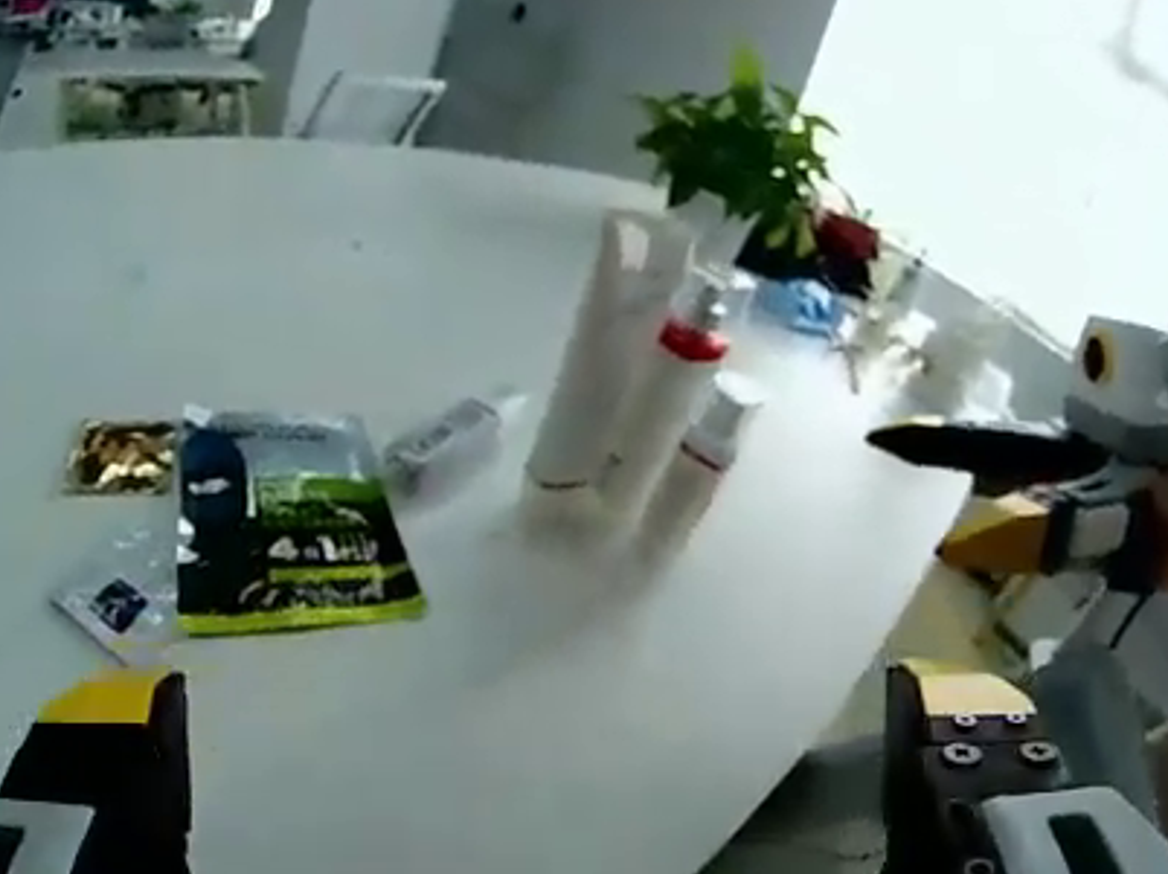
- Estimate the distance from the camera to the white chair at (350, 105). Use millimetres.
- Approx. 1129 millimeters.
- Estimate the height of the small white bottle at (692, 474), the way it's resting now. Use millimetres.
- Approx. 119 millimeters.
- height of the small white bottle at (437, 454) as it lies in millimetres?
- Approx. 28 millimeters.
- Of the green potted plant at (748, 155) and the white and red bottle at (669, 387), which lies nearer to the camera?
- The white and red bottle.
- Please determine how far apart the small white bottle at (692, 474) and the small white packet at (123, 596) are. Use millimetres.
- Approx. 288 millimeters.
